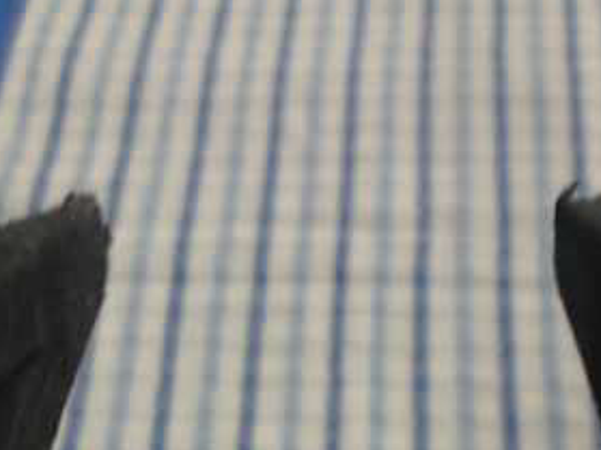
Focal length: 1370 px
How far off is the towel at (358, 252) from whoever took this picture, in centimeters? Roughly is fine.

about 42 centimetres

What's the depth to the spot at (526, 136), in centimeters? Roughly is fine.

about 45 centimetres

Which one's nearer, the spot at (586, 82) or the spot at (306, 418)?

the spot at (306, 418)

